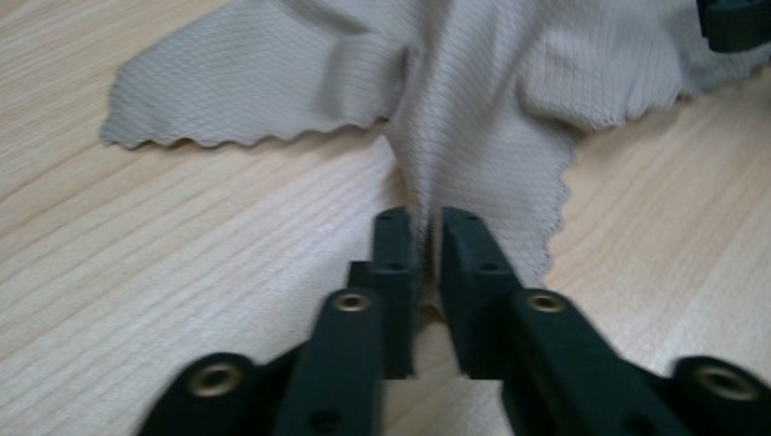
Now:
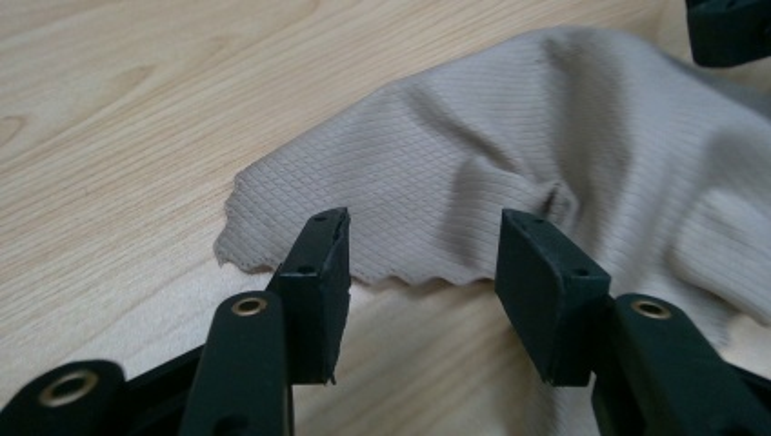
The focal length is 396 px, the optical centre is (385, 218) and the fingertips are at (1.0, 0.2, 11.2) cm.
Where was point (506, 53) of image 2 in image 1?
out of view
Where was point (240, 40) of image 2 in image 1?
out of view
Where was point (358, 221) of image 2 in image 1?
[238, 99]
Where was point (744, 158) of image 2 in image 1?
out of view
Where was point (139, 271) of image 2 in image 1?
[23, 160]
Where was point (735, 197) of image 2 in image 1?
[565, 31]
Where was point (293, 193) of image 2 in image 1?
[172, 78]
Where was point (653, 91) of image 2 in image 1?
out of view
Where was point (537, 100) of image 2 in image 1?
out of view
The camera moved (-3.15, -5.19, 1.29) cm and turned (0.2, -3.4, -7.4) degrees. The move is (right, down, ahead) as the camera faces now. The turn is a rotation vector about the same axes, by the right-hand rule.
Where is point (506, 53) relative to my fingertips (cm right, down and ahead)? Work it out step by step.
Match in image 1: out of view, so can't triangulate
Depth ≈ 16.4 cm
Right of the camera = (x - centre x) * depth / focal length = (506 - 385) * 16.4 / 396 = 5.0 cm
Down from the camera = (y - centre y) * depth / focal length = (53 - 218) * 16.4 / 396 = -6.8 cm
From the fingertips = (right, down, depth) - fingertips = (5.0, -6.8, 16.4) - (1.0, 0.2, 11.2) = (4.0, -7.0, 5.2) cm
Would the fingertips close on that exact spot? no
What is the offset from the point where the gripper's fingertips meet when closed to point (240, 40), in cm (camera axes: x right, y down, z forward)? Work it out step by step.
Match in image 1: out of view, so can't triangulate
Depth ≈ 17.9 cm
Right of the camera = (x - centre x) * depth / focal length = (240 - 385) * 17.9 / 396 = -6.6 cm
Down from the camera = (y - centre y) * depth / focal length = (40 - 218) * 17.9 / 396 = -8.0 cm
From the fingertips = (right, down, depth) - fingertips = (-6.6, -8.0, 17.9) - (1.0, 0.2, 11.2) = (-7.6, -8.2, 6.7) cm
Would the fingertips close on that exact spot? no
